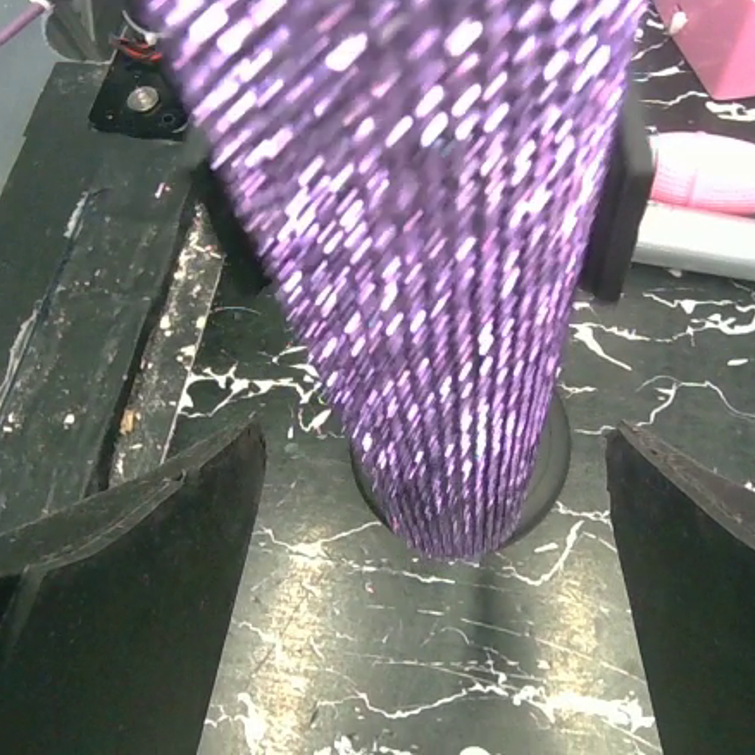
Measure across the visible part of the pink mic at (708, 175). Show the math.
True span ≈ 3.9 cm
Endpoints: (704, 208), (715, 135)
Apparent span = √((715 − 704)² + (208 − 135)²) = 74 px
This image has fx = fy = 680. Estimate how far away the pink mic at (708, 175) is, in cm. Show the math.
Distance = focal length × true span / apparent span = 680 × 3.9 / 74 = 35.8 cm
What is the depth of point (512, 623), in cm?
31.0
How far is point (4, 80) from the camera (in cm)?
45.9
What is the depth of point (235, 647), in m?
0.313
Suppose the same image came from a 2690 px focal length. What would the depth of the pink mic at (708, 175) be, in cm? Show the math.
Distance = focal length × true span / apparent span = 2690 × 3.9 / 74 = 141.8 cm
